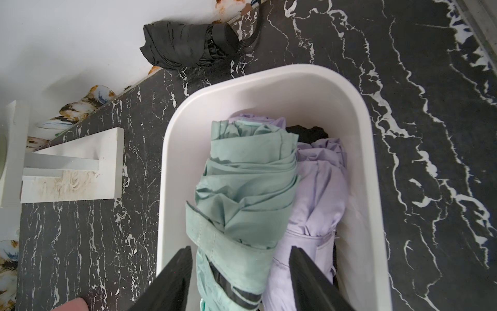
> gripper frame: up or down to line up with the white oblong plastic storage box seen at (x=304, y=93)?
Up.
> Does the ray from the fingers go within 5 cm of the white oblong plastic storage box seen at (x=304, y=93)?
No.
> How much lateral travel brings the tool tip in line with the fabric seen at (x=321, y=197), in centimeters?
Right by 5.5 cm.
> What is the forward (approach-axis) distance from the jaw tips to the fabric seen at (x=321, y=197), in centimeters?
Approx. 3.5 cm.
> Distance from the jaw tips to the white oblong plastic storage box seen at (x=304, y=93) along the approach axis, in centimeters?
Approx. 8.8 cm.
